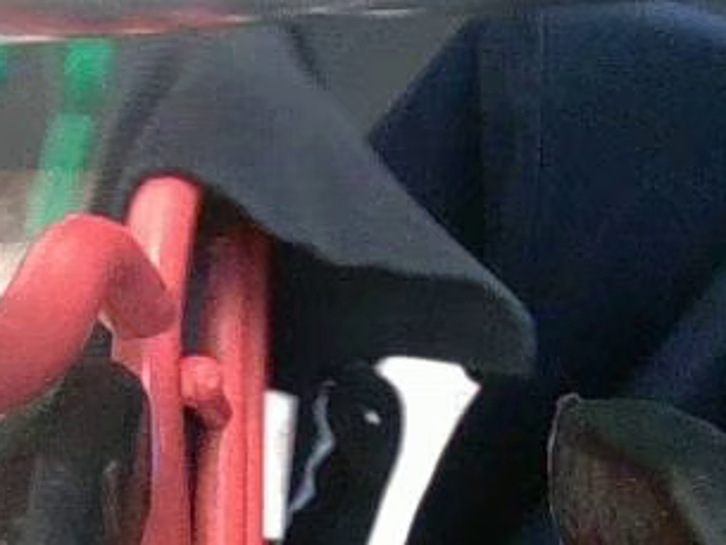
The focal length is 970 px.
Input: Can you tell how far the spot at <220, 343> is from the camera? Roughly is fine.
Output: 13 centimeters.
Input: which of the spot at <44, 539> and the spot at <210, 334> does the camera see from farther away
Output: The spot at <210, 334>.
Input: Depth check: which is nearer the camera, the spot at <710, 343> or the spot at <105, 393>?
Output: The spot at <105, 393>.
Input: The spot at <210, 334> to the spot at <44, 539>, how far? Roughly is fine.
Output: 6 centimeters.
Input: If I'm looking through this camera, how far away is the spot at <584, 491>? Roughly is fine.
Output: 9 centimeters.
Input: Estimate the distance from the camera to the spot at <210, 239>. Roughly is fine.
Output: 14 centimeters.
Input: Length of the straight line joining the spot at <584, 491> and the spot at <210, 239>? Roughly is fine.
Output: 6 centimeters.
